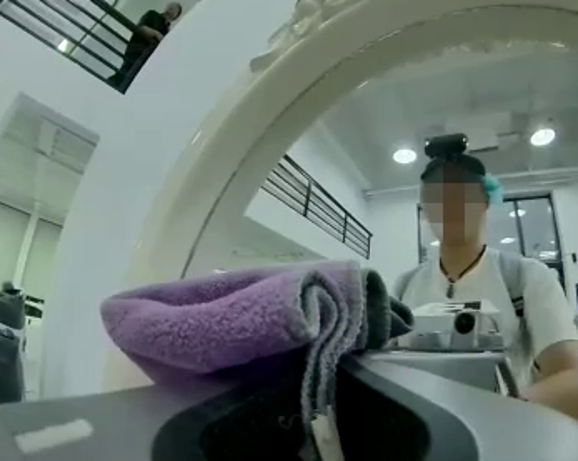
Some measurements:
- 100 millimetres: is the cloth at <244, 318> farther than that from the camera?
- nope
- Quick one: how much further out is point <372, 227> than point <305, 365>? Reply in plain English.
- Seen from the camera, point <372, 227> lies further off than point <305, 365> by about 6167 millimetres.
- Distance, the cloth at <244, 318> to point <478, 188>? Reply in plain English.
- The straight-line distance between the cloth at <244, 318> and point <478, 188> is 594 millimetres.
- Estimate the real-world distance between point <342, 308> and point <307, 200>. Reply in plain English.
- Measured in 3D, the distance from point <342, 308> to point <307, 200> is 4372 millimetres.
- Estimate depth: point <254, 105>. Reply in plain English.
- Seen from the camera, point <254, 105> lies at a depth of 188 millimetres.
